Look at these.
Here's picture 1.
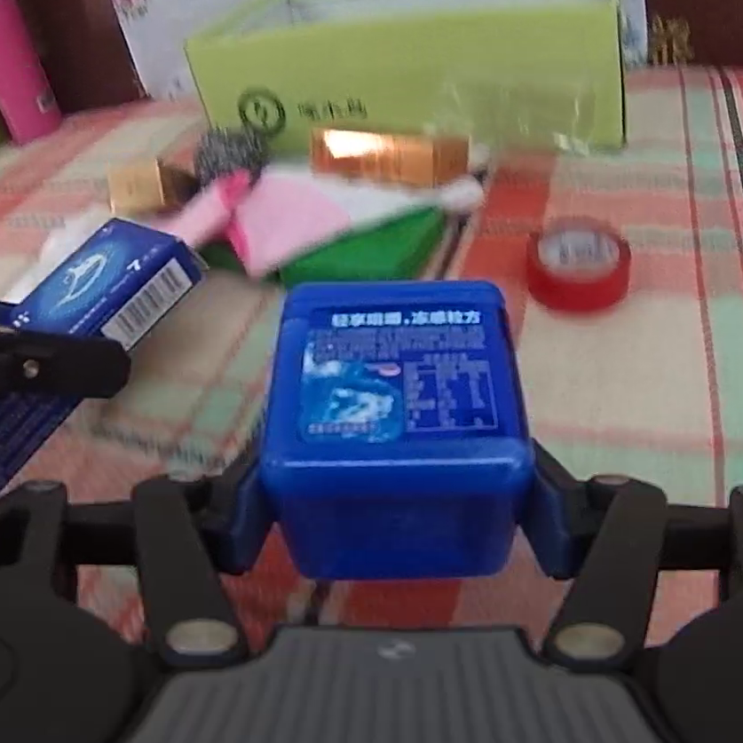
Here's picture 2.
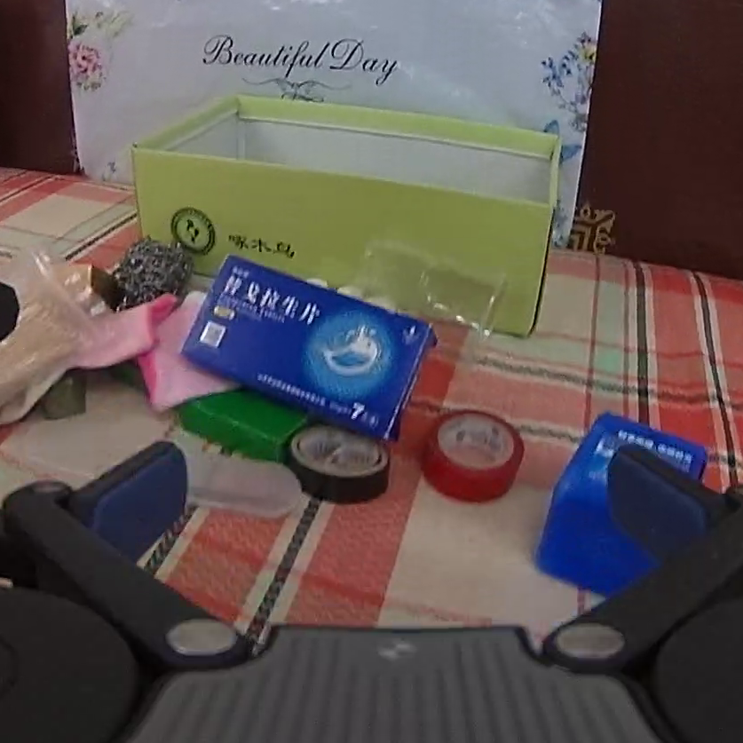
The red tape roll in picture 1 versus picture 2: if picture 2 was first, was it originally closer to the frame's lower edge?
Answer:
Yes
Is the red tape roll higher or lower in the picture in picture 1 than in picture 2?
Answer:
Higher
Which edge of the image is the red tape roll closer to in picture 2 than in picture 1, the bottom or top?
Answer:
Bottom
